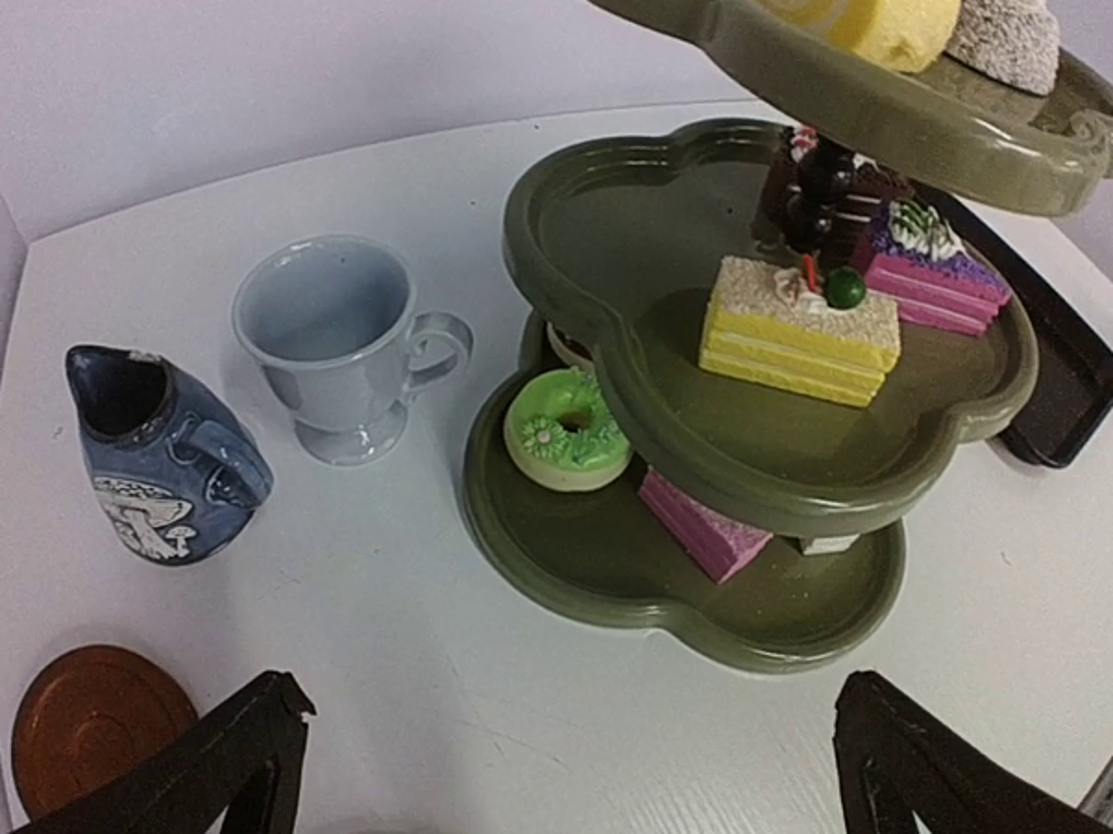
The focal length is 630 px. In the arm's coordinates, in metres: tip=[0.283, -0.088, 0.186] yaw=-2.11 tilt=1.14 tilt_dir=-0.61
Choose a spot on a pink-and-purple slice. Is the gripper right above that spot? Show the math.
Pink-and-purple slice: at (951, 293)
Where the gripper would land: (512, 786)
Gap right in the image ≈ 0.164 m
Gap up in the image ≈ 0.161 m
Image right, in the arm's axes = (cos(yaw), sin(yaw)) = (cos(-2.11), sin(-2.11)) = (-0.513, -0.858)
Image up, in the arm's axes = (-sin(yaw), cos(yaw)) = (0.858, -0.513)
Move = gap right × image right + gap up × image up = 0.164 × (-0.513, -0.858) + 0.161 × (0.858, -0.513) = (0.054, -0.223) m
Goal = tip + move = (0.283, -0.088) + (0.054, -0.223) = (0.337, -0.311) m
Distance to move = √(0.054² + (-0.223)²) = 0.229 m
Lined up (within 0.02 m)? 0.229 ≥ 0.02, so no
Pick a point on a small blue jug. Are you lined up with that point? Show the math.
Small blue jug: at (182, 478)
Where the gripper would land: (512, 786)
Gap right in the image ≈ -0.159 m
Gap up in the image ≈ 0.105 m
Image right, in the arm's axes = (cos(yaw), sin(yaw)) = (cos(-2.11), sin(-2.11)) = (-0.513, -0.858)
Image up, in the arm's axes = (-sin(yaw), cos(yaw)) = (0.858, -0.513)
Move = gap right × image right + gap up × image up = -0.159 × (-0.513, -0.858) + 0.105 × (0.858, -0.513) = (0.172, 0.083) m
Goal = tip + move = (0.283, -0.088) + (0.172, 0.083) = (0.455, -0.005) m
Distance to move = √(0.172² + 0.083²) = 0.191 m
Lined up (within 0.02 m)? 0.191 ≥ 0.02, so no
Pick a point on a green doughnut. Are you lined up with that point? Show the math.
Green doughnut: at (564, 441)
Where the gripper would land: (512, 786)
Gap right in the image ≈ 0.015 m
Gap up in the image ≈ 0.157 m
Image right, in the arm's axes = (cos(yaw), sin(yaw)) = (cos(-2.11), sin(-2.11)) = (-0.513, -0.858)
Image up, in the arm's axes = (-sin(yaw), cos(yaw)) = (0.858, -0.513)
Move = gap right × image right + gap up × image up = 0.015 × (-0.513, -0.858) + 0.157 × (0.858, -0.513) = (0.127, -0.093) m
Goal = tip + move = (0.283, -0.088) + (0.127, -0.093) = (0.410, -0.181) m
Distance to move = √(0.127² + (-0.093)²) = 0.157 m
Lined up (within 0.02 m)? 0.157 ≥ 0.02, so no
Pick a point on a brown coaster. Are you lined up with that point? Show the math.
Brown coaster: at (100, 709)
Where the gripper would land: (512, 786)
Gap right in the image ≈ -0.197 m
Gap up in the image ≈ 0.001 m
Image right, in the arm's axes = (cos(yaw), sin(yaw)) = (cos(-2.11), sin(-2.11)) = (-0.513, -0.858)
Image up, in the arm's axes = (-sin(yaw), cos(yaw)) = (0.858, -0.513)
Move = gap right × image right + gap up × image up = -0.197 × (-0.513, -0.858) + 0.001 × (0.858, -0.513) = (0.102, 0.169) m
Goal = tip + move = (0.283, -0.088) + (0.102, 0.169) = (0.385, 0.081) m
Distance to move = √(0.102² + 0.169²) = 0.197 m
Lined up (within 0.02 m)? 0.197 ≥ 0.02, so no
